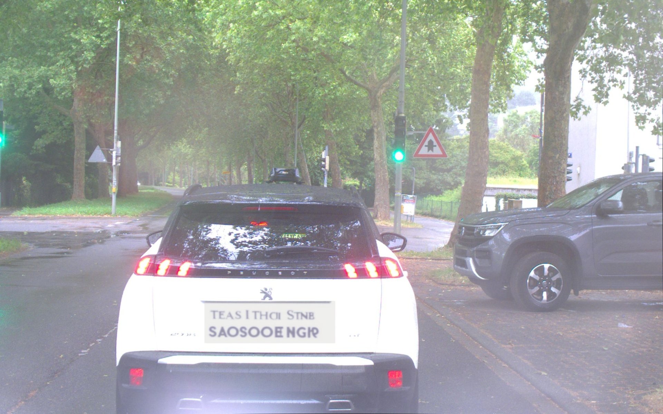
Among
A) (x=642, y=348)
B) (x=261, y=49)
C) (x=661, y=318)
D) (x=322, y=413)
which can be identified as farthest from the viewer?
(x=261, y=49)

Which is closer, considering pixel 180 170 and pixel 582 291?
pixel 180 170

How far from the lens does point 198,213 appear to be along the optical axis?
21.6ft

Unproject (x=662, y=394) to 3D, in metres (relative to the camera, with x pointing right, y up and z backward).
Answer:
(2.49, -1.42, -8.84)

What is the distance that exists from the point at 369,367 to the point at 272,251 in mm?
811

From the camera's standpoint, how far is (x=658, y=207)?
15810 millimetres

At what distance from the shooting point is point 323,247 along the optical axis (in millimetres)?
6384

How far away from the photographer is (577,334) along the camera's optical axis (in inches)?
506

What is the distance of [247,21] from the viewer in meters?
52.1

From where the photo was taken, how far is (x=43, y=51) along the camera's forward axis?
56.1m

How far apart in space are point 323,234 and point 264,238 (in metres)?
0.32

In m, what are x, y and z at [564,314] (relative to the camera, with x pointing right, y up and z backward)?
(2.98, -1.41, -14.97)

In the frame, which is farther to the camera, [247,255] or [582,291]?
[582,291]

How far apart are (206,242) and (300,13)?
4409 cm

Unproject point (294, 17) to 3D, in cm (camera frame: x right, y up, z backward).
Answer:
(-139, 732, -4697)

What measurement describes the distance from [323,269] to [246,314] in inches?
18.9

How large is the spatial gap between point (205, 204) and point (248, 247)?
35 centimetres

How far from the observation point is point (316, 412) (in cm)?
649

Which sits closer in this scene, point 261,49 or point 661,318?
point 661,318

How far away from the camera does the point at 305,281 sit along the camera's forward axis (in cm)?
632

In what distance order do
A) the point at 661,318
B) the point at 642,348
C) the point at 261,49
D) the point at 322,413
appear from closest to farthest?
the point at 322,413, the point at 642,348, the point at 661,318, the point at 261,49

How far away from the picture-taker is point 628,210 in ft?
48.7

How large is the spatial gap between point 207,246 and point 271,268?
372 millimetres
